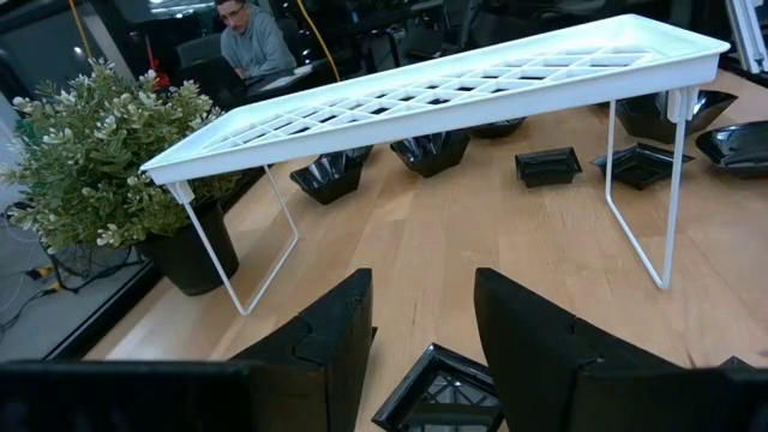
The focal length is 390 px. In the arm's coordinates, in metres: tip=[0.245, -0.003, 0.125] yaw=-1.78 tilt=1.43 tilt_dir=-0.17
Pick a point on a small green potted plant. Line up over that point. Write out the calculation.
Small green potted plant: at (97, 127)
Going straight down, the gripper lands: below the image
Error right in the image: about -0.221 m
Error up in the image: about 0.193 m
Image right, in the arm's axes = (cos(yaw), sin(yaw)) = (cos(-1.78), sin(-1.78)) = (-0.208, -0.978)
Image up, in the arm's axes = (-sin(yaw), cos(yaw)) = (0.978, -0.208)
Move = error right * image right + error up * image up = -0.221 * (-0.208, -0.978) + 0.193 * (0.978, -0.208) = (0.235, 0.176) m
Goal = tip + move = (0.245, -0.003) + (0.235, 0.176) = (0.480, 0.173) m
Distance to move = sqrt(0.235^2 + 0.176^2) = 0.294 m
Lined up to begin with (within 0.02 m)? 0.294 >= 0.02, so no
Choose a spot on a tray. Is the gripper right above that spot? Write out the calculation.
Tray: at (735, 144)
Going straight down, the gripper lands: below the image
Error right in the image: about 0.277 m
Error up in the image: about 0.242 m
Image right, in the arm's axes = (cos(yaw), sin(yaw)) = (cos(-1.78), sin(-1.78)) = (-0.208, -0.978)
Image up, in the arm's axes = (-sin(yaw), cos(yaw)) = (0.978, -0.208)
Move = error right * image right + error up * image up = 0.277 * (-0.208, -0.978) + 0.242 * (0.978, -0.208) = (0.179, -0.321) m
Goal = tip + move = (0.245, -0.003) + (0.179, -0.321) = (0.424, -0.324) m
Distance to move = sqrt(0.179^2 + (-0.321)^2) = 0.368 m
Lined up (within 0.02 m)? 0.368 >= 0.02, so no
